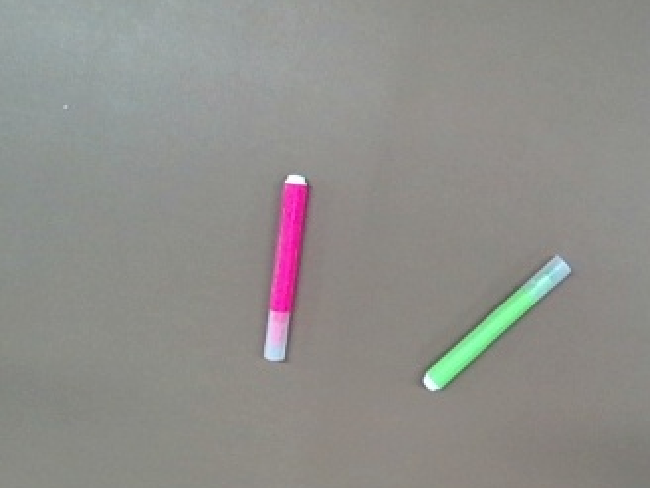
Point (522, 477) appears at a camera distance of 54.7 cm.
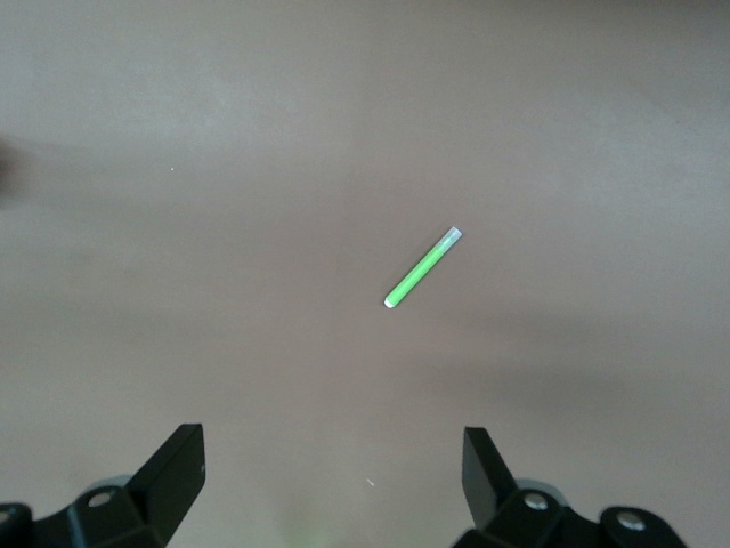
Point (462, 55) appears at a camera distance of 52.1 cm.
